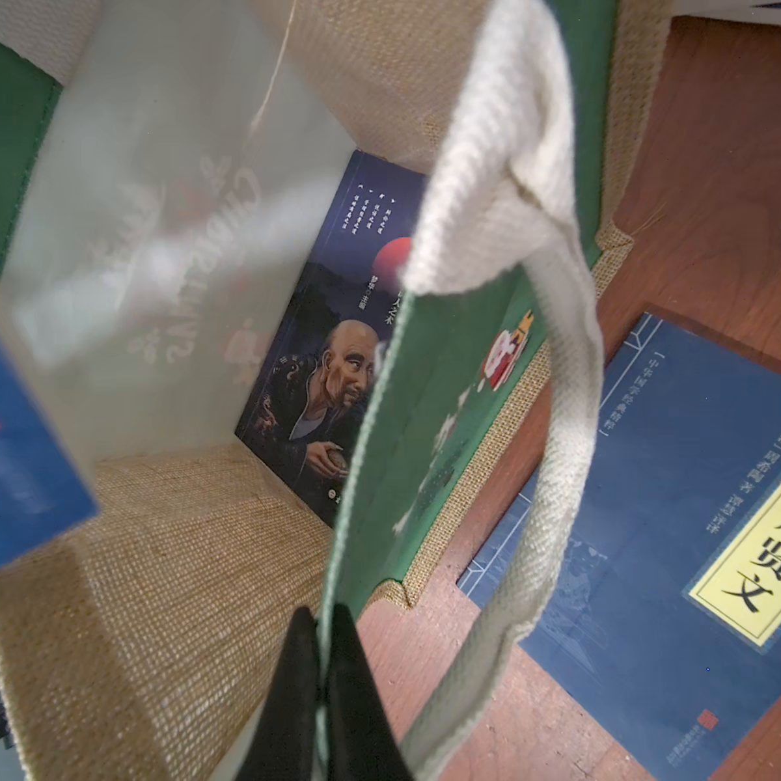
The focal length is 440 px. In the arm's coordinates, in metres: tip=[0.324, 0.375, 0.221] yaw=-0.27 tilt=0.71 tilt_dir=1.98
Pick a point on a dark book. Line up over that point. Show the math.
Dark book: at (328, 352)
Where the gripper would land: (490, 496)
Gap right in the picture ≈ -0.105 m
Gap up in the picture ≈ 0.089 m
Picture right, in the arm's axes = (cos(yaw), sin(yaw)) = (cos(-0.27), sin(-0.27)) = (0.964, -0.267)
Picture up, in the arm's axes = (-sin(yaw), cos(yaw)) = (0.267, 0.964)
Move = gap right × picture right + gap up × picture up = -0.105 × (0.964, -0.267) + 0.089 × (0.267, 0.964) = (-0.077, 0.114) m
Target = tip + move = (0.324, 0.375) + (-0.077, 0.114) = (0.247, 0.489) m
Distance to move = √((-0.077)² + 0.114²) = 0.138 m
Lined up to begin with (within 0.02 m)? 0.138 ≥ 0.02, so no
